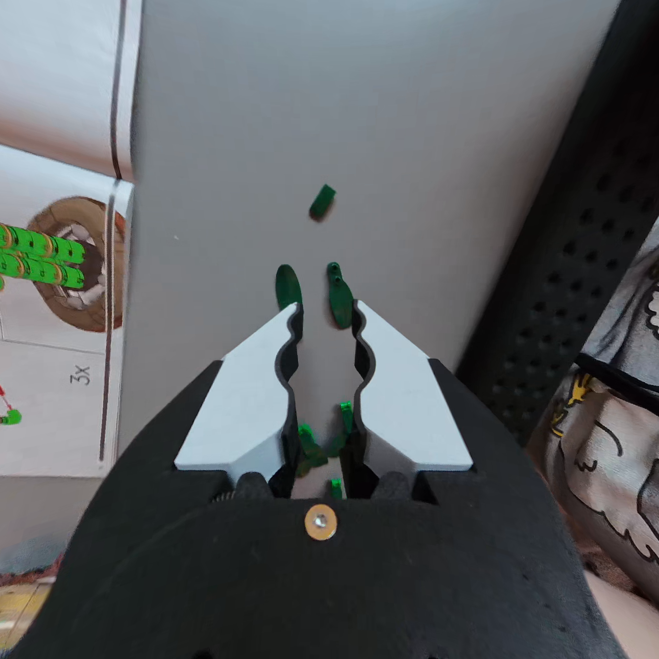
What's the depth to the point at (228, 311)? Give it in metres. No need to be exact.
About 0.17 metres.
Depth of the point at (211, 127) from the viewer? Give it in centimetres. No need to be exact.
Estimated at 14 centimetres.
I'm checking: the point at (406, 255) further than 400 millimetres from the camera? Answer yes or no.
No.
